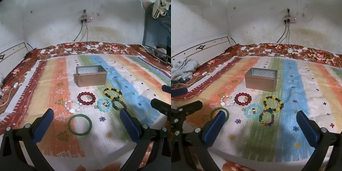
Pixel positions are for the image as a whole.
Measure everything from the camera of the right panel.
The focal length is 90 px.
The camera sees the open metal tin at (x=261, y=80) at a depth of 378 millimetres.
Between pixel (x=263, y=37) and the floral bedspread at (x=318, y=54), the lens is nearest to the floral bedspread at (x=318, y=54).
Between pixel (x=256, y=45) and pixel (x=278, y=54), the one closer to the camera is pixel (x=278, y=54).
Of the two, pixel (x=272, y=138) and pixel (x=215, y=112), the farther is pixel (x=215, y=112).
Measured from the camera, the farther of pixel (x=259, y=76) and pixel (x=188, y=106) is pixel (x=259, y=76).
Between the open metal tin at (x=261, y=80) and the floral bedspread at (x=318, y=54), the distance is 905 millimetres.
